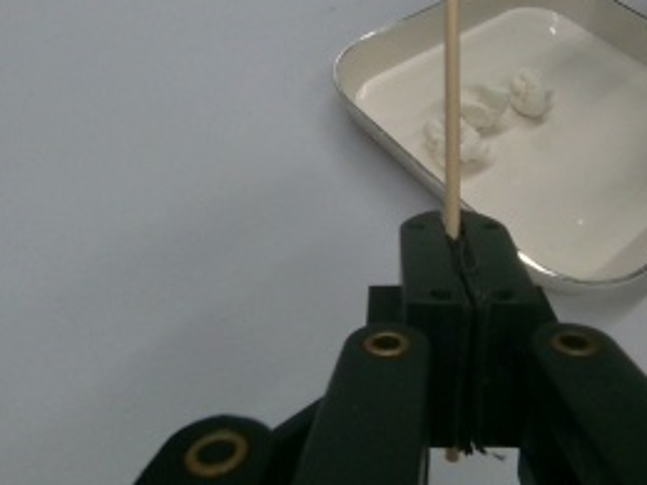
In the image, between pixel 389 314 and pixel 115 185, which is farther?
pixel 115 185

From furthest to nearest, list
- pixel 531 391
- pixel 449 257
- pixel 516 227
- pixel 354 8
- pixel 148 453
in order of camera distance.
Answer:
pixel 354 8 > pixel 516 227 > pixel 148 453 > pixel 449 257 > pixel 531 391

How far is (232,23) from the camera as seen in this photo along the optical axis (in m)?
0.27

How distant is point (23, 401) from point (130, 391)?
3.0cm

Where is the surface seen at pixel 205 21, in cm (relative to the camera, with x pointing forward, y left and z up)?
(27.6, 5.8, 11.1)

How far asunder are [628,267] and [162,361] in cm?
15.8

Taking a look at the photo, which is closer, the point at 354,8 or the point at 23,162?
the point at 23,162

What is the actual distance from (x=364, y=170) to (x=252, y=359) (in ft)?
0.28

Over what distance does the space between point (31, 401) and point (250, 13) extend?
0.20 metres

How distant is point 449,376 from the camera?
0.254 feet

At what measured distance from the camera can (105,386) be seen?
0.558 ft

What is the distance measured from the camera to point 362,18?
273mm

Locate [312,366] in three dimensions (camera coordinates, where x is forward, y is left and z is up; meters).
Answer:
(0.169, 0.003, -0.038)

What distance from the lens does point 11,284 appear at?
0.19 meters

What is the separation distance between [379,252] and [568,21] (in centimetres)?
17.3

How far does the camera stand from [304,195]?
208 millimetres

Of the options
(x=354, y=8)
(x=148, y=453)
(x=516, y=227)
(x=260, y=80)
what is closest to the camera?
(x=148, y=453)

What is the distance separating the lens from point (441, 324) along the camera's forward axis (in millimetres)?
76

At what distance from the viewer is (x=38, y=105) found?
0.24 meters

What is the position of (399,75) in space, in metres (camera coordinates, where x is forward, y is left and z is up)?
(0.243, -0.035, 0.077)

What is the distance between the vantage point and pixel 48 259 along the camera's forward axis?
197 millimetres
